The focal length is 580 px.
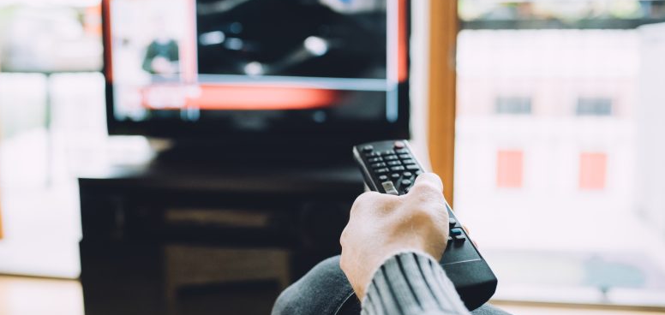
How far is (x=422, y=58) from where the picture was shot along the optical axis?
69.7 inches

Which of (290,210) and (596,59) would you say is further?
(596,59)

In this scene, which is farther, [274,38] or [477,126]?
[477,126]

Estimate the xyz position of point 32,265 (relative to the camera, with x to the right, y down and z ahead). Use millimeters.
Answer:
(-1104, 399, 2137)

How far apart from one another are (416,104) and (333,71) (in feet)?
1.37

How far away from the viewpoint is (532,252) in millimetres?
2285

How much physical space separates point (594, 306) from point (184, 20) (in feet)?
4.95

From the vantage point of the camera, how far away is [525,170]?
2838 millimetres

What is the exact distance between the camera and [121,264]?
1.40 m

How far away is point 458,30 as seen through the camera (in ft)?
5.78

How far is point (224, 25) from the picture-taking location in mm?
1486

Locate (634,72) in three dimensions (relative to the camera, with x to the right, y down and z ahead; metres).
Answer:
(1.28, -0.36, 2.47)

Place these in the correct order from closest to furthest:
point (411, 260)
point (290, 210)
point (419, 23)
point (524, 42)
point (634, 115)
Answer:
point (411, 260), point (290, 210), point (419, 23), point (524, 42), point (634, 115)

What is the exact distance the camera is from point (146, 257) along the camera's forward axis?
1395 millimetres

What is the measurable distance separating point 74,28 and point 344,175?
153 centimetres

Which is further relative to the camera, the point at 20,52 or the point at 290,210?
the point at 20,52

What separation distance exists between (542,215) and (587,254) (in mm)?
462

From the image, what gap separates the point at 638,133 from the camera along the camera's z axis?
8.88 feet

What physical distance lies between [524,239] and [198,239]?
152 cm

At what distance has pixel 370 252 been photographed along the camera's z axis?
0.55 metres

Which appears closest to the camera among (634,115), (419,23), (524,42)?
(419,23)

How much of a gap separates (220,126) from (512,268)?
4.05ft

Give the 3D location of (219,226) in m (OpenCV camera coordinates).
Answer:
(-0.27, 0.16, 1.38)
